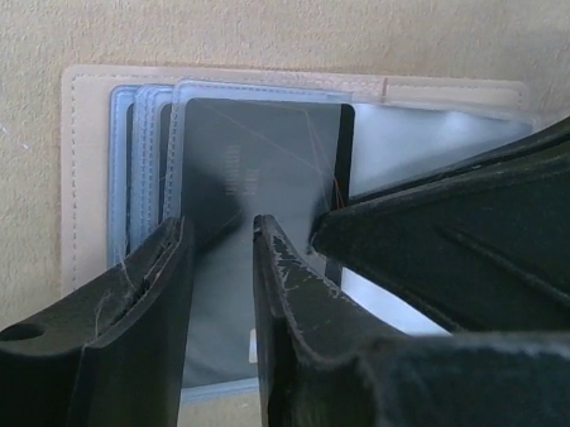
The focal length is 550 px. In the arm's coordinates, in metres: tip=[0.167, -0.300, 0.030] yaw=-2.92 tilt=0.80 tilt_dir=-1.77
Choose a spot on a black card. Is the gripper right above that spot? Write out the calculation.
Black card: at (266, 149)
Where the gripper would land: (205, 216)
Gap right in the picture ≈ 0.019 m
Gap up in the picture ≈ 0.019 m
Picture right, in the arm's axes = (cos(yaw), sin(yaw)) = (cos(-2.92), sin(-2.92)) = (-0.976, -0.220)
Picture up, in the arm's axes = (-sin(yaw), cos(yaw)) = (0.220, -0.976)
Move = gap right · picture right + gap up · picture up = 0.019 · (-0.976, -0.220) + 0.019 · (0.220, -0.976) = (-0.014, -0.023) m
New position = tip + move = (0.167, -0.300) + (-0.014, -0.023) = (0.153, -0.323) m
Distance to move = √((-0.014)² + (-0.023)²) = 0.027 m
Lined up (within 0.02 m)? 0.027 ≥ 0.02, so no
